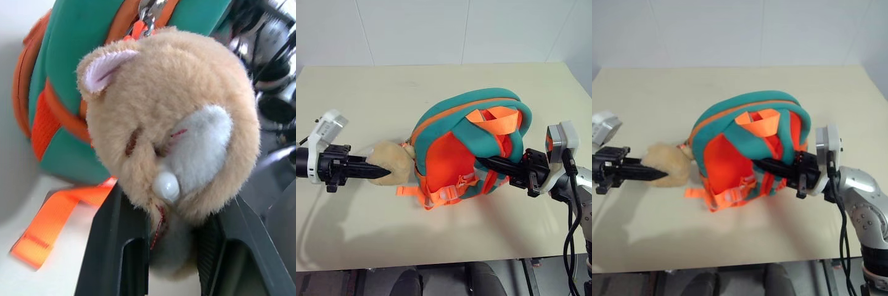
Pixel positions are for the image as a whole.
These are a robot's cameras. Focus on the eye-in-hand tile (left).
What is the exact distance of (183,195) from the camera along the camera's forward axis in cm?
6.4

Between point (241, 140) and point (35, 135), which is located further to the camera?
point (35, 135)

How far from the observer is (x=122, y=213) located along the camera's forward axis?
6.5 cm

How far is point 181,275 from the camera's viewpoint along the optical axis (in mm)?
74

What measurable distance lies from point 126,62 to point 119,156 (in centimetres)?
2.7

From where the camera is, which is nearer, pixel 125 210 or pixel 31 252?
pixel 125 210

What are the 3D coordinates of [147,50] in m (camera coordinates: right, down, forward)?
(0.000, -0.028, 0.069)

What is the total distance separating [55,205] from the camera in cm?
23.0

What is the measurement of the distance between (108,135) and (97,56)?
0.022 meters

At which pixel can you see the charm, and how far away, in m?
[168, 123], 0.065 m

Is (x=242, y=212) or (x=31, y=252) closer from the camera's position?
(x=242, y=212)

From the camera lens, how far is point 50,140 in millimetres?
186

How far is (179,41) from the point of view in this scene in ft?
0.229

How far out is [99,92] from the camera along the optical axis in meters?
0.069

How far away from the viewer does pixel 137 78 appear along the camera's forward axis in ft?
0.219

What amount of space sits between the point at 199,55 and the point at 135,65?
0.71 inches

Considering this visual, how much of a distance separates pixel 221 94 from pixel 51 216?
0.209 metres

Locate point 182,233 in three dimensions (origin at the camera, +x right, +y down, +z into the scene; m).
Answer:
(0.010, 0.024, 0.069)
